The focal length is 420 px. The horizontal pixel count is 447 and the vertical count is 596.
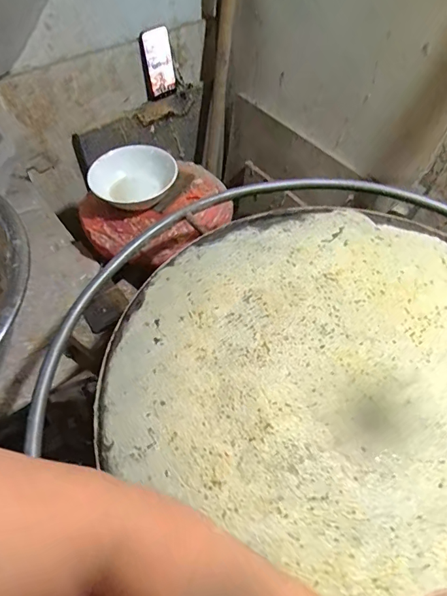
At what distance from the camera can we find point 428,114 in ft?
2.729

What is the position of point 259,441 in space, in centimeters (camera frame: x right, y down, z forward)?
(4.0, 16.2, 47.9)

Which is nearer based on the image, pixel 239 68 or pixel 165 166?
pixel 165 166

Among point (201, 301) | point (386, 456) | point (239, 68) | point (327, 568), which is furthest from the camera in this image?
point (239, 68)

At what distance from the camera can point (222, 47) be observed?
1.116 meters

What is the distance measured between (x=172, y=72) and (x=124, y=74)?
5.19 inches

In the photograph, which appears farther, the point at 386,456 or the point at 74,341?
the point at 74,341

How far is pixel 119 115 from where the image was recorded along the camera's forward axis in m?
1.110

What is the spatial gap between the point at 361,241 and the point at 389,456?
0.338 metres

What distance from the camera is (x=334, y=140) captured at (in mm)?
1043

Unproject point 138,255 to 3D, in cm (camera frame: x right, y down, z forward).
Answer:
(-17.1, -8.5, 85.3)

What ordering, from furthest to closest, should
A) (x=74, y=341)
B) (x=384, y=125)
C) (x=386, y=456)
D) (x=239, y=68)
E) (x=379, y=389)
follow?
1. (x=239, y=68)
2. (x=384, y=125)
3. (x=74, y=341)
4. (x=379, y=389)
5. (x=386, y=456)

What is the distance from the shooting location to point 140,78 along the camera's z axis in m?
1.089

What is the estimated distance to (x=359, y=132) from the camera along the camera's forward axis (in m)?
0.988

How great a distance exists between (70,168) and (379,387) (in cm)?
98.0

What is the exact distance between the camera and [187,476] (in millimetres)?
457

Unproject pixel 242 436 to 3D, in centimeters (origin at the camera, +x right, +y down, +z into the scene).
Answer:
(2.1, 15.7, 48.2)

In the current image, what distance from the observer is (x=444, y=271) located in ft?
2.094

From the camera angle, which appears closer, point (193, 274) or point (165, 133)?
point (193, 274)

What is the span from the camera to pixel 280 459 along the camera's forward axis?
0.467 m

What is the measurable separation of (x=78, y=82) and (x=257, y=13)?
0.488 meters

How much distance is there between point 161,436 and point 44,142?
2.758ft

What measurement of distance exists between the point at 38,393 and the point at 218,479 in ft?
0.874
